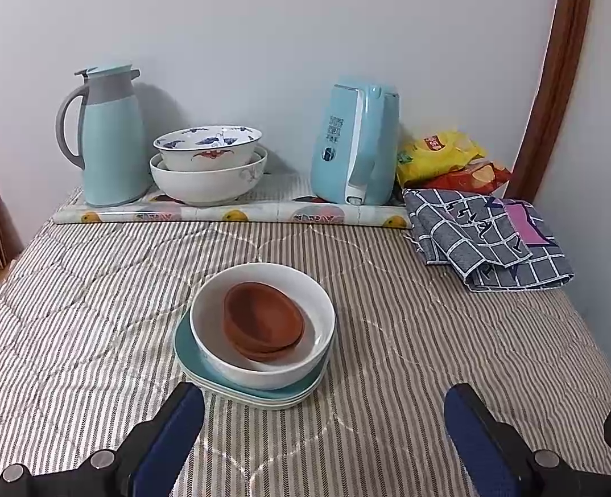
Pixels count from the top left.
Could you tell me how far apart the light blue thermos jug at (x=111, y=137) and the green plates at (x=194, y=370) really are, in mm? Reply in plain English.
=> The light blue thermos jug at (x=111, y=137) and the green plates at (x=194, y=370) sit about 429 millimetres from each other.
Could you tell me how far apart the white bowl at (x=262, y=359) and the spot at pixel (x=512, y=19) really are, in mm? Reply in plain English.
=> The white bowl at (x=262, y=359) and the spot at pixel (x=512, y=19) sit about 783 millimetres from each other.
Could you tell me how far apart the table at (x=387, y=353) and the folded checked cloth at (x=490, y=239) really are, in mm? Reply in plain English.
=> The table at (x=387, y=353) and the folded checked cloth at (x=490, y=239) sit about 281 millimetres from each other.
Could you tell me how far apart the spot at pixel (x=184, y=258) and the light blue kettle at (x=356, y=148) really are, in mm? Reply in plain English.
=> The spot at pixel (x=184, y=258) and the light blue kettle at (x=356, y=148) sit about 297 millimetres from each other.
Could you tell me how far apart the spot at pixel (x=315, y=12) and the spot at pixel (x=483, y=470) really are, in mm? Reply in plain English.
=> The spot at pixel (x=315, y=12) and the spot at pixel (x=483, y=470) sit about 670 millimetres from each other.
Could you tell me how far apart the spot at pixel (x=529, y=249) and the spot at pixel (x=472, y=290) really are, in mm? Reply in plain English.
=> The spot at pixel (x=529, y=249) and the spot at pixel (x=472, y=290) sit about 161 millimetres from each other.
